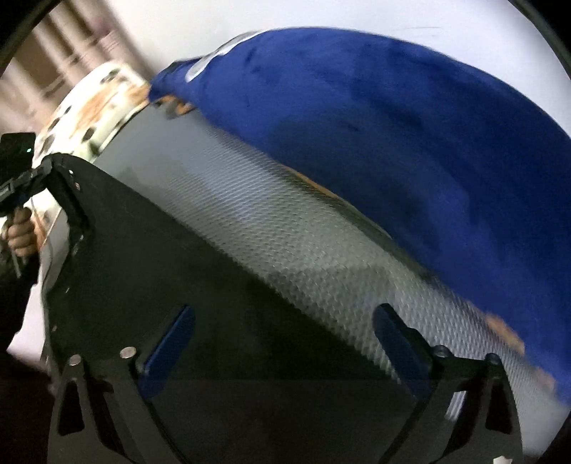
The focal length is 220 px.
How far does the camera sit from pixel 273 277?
154 mm

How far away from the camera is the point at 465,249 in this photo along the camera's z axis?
0.269 feet

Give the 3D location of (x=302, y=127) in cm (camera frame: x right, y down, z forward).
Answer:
(1.2, -6.9, 12.0)

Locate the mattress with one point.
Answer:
(271,228)

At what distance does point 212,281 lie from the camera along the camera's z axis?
0.537 feet

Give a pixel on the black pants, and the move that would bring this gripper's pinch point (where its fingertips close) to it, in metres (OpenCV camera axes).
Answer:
(171,272), offset (-0.099, -0.010, 0.043)

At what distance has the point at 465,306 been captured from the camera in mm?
111

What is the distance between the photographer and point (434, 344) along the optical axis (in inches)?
4.30

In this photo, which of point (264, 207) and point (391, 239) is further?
point (264, 207)

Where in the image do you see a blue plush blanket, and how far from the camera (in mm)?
[392, 135], 85 mm

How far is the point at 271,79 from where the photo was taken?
11.4 centimetres

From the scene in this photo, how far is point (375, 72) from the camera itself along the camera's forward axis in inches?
2.94

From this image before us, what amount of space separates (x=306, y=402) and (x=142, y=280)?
166mm

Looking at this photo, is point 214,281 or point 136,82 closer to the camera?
point 214,281

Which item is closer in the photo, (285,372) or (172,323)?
(172,323)

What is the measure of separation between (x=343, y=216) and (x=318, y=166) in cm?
4.6

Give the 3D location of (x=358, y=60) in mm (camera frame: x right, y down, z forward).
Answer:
(38, -92, 78)

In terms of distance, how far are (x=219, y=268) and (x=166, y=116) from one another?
346 millimetres

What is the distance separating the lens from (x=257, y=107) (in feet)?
0.443

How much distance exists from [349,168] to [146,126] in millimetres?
424
